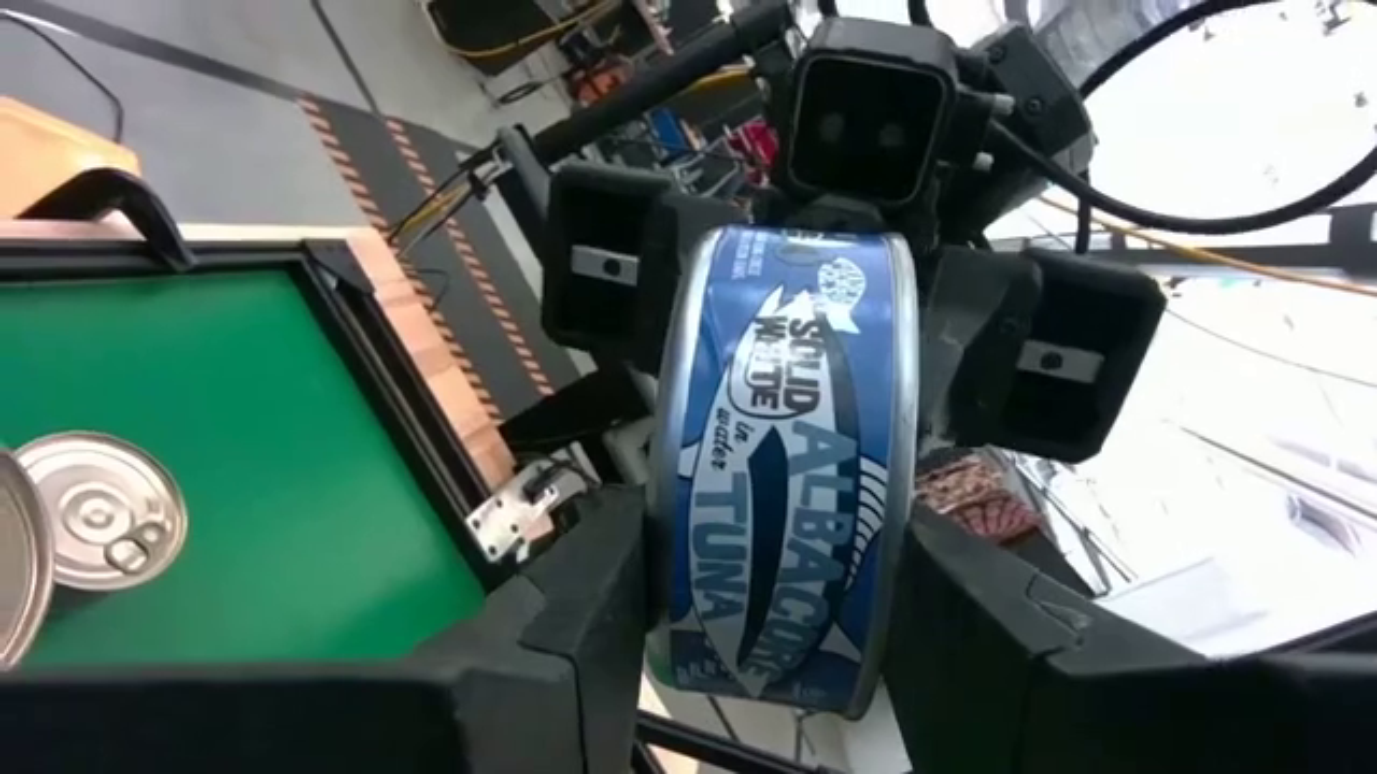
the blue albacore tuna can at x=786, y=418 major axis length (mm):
67
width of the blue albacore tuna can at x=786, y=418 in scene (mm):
33
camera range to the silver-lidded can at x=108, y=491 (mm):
359
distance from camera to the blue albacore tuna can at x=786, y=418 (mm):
88
